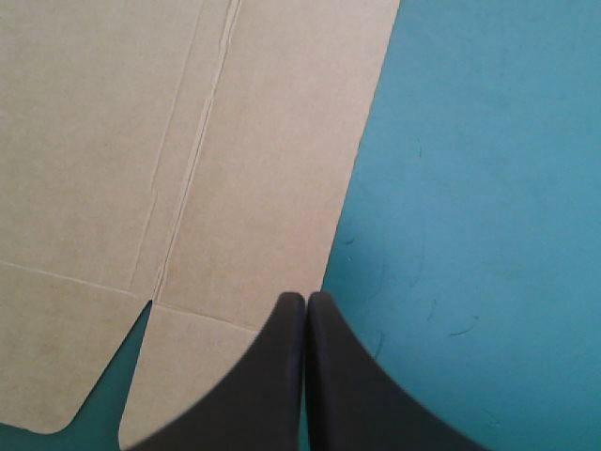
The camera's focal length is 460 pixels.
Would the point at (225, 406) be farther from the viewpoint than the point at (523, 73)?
No
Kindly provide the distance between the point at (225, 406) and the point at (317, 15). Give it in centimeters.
Measured point to point, the point at (225, 406) and the point at (317, 15) are 26.6 cm apart.
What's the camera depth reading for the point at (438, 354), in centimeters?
The distance from the camera to the point at (438, 354) is 27.8 cm.
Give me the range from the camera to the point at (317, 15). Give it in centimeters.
From the lens, the point at (317, 15) is about 29.0 cm away.
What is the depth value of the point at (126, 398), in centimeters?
Measured from the camera, the point at (126, 398) is 28.3 cm away.
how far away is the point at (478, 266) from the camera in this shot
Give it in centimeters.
The distance between the lens and the point at (478, 266) is 28.0 cm.
